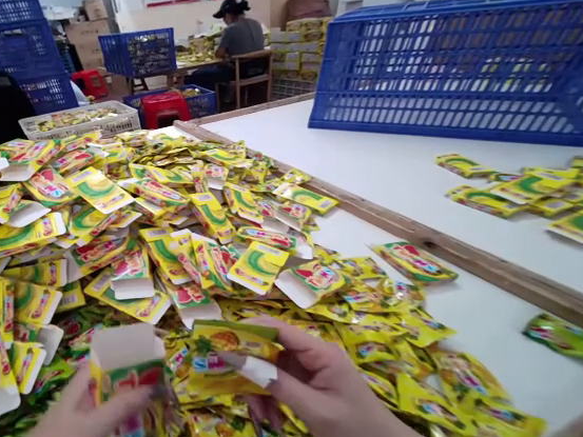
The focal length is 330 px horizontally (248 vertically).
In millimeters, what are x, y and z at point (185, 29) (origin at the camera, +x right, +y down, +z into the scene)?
(-1273, -3311, 3887)

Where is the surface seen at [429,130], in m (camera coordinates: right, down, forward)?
(0.377, -0.356, 1.192)

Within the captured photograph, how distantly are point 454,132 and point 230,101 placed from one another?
97.88 inches

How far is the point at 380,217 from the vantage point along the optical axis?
0.746m

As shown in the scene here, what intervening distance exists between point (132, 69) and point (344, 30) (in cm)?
215.1

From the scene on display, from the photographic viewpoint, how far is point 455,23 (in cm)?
92.0

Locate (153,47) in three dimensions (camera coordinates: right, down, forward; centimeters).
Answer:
(-102.7, -182.6, 230.4)

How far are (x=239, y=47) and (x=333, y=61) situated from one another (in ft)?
6.266

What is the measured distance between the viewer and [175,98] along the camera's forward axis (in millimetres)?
2014

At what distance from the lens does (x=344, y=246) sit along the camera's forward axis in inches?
26.68

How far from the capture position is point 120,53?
2.207 meters

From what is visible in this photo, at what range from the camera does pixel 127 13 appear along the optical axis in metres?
3.357

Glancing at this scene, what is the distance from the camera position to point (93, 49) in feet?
11.871

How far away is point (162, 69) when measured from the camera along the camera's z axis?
2514mm

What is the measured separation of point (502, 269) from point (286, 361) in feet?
1.574

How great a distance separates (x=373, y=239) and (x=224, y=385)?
0.492 meters

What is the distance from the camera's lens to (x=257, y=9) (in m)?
4.698
